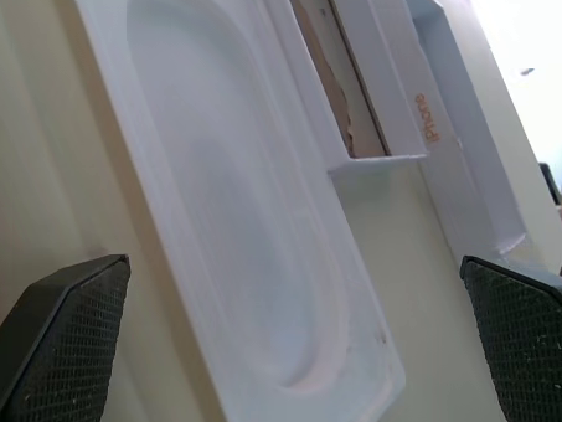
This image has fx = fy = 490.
**Question:** Do you think the spot at x=147, y=161 or the white box at x=331, y=78 is closer to the camera? Tell me briefly.
**Answer:** The spot at x=147, y=161 is closer.

**Question:** The spot at x=357, y=49 is it farther from camera than the spot at x=45, y=415?
**Answer:** Yes

**Question:** The spot at x=314, y=157 — depth? No need to be exact. Tell me briefly.
**Answer:** That's 193 mm.

